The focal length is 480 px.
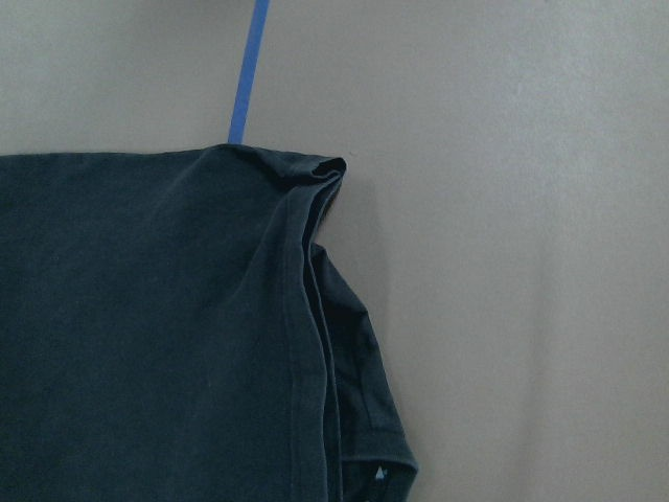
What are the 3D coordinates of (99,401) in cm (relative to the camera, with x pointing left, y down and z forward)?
(14.0, 9.0, 28.6)

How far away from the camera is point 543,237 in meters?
0.281

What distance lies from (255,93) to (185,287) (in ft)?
0.439

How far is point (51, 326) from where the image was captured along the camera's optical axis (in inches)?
11.65

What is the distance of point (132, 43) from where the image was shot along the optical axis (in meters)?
0.336

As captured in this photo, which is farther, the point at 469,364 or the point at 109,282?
the point at 109,282

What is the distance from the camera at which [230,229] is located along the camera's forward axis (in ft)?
0.949

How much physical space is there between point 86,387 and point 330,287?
160 millimetres

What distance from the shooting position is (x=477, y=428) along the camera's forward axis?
0.267 metres

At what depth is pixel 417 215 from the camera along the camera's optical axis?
28.9cm

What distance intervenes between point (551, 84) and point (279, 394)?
246mm

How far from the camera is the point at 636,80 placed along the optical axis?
290 millimetres

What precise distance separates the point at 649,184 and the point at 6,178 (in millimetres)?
403

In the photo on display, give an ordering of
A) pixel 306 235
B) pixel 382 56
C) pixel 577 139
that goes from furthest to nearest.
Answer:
pixel 382 56 → pixel 577 139 → pixel 306 235

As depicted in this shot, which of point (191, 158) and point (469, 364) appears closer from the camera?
point (469, 364)

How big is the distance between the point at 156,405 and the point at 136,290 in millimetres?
69

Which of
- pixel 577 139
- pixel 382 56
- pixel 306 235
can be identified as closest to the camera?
pixel 306 235

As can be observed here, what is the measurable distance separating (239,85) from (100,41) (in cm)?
11.0

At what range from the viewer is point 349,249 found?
0.951 ft

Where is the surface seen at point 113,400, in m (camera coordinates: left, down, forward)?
(0.131, 0.089, 0.285)

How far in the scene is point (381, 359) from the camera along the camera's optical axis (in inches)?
10.71

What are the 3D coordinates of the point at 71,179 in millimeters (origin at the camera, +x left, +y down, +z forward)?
(173, -46, 317)
